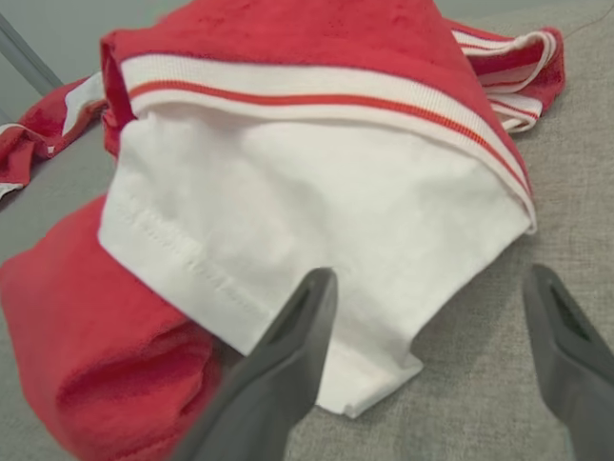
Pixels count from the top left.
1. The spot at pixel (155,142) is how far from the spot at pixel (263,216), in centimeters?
Around 3.6 centimeters.
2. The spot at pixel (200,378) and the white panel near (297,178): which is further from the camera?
The spot at pixel (200,378).
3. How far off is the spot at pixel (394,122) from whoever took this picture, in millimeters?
Around 129 millimeters.
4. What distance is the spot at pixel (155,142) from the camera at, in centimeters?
Around 14.3 centimeters.
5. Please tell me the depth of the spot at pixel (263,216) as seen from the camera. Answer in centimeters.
Around 14.1 centimeters.
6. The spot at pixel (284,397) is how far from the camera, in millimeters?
Around 83 millimeters.
